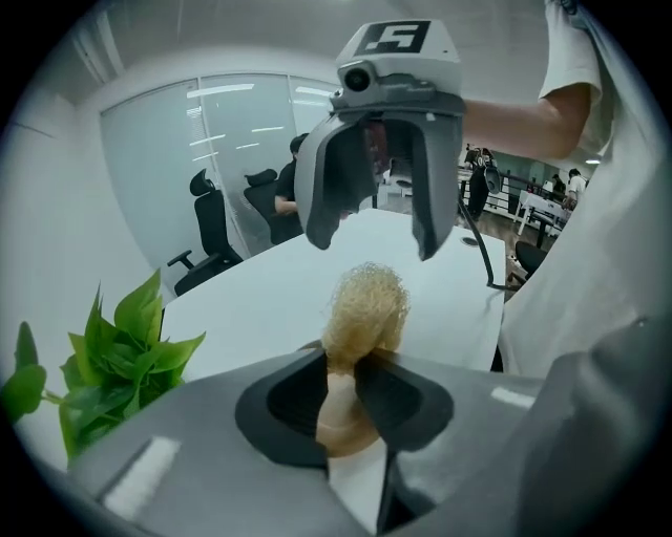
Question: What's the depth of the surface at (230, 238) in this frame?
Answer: Around 164.2 cm.

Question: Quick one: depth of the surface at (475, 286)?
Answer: Around 25.9 cm.

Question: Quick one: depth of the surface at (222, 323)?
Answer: Around 25.9 cm.

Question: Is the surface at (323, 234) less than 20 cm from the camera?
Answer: Yes.

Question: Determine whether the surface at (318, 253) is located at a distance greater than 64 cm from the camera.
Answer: No.

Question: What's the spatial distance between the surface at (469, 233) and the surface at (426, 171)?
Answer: Around 55.7 cm.

